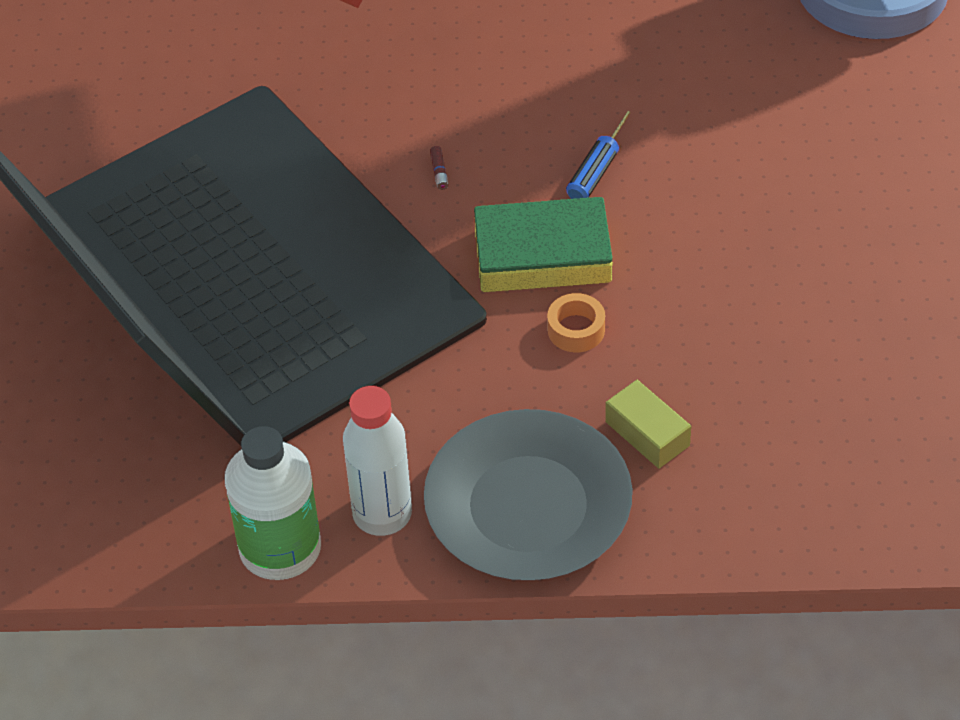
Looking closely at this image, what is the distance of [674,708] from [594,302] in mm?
640

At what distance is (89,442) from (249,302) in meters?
0.180

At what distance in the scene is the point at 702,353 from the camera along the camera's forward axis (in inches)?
73.72

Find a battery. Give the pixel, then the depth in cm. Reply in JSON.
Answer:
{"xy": [439, 167], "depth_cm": 199.6}

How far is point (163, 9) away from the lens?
84.52 inches

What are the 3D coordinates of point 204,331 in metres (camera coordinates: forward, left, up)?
(1.886, 0.227, 0.023)

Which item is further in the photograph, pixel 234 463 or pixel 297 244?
pixel 297 244

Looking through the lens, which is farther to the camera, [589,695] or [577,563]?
[589,695]

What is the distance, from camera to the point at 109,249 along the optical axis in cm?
194.6

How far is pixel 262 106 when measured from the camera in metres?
2.047

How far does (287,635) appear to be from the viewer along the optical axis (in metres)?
2.436

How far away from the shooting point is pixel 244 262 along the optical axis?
1933 millimetres

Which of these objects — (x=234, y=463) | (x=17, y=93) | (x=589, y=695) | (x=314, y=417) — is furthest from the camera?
(x=589, y=695)

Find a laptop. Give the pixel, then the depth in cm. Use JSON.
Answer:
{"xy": [254, 266], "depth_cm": 192.8}

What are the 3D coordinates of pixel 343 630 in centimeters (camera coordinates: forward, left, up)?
(243.7, 14.5, -28.8)

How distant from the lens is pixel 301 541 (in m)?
1.721

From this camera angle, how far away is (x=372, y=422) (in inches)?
65.75

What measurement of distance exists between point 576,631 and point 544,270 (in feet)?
2.101

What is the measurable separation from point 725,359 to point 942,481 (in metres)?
0.203
